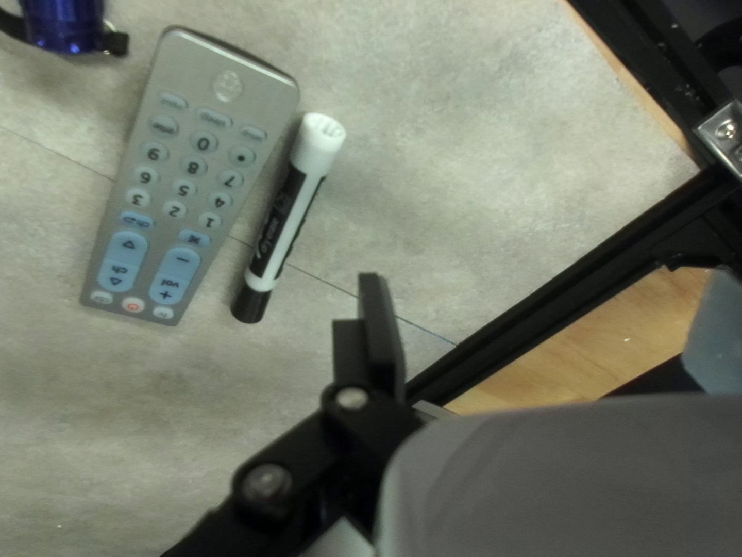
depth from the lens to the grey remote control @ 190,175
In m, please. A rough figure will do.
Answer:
About 0.21m.
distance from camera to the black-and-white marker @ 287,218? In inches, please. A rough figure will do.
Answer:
About 10in.
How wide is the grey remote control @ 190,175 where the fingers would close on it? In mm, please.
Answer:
About 48mm.
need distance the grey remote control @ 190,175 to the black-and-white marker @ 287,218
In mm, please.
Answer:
About 48mm.
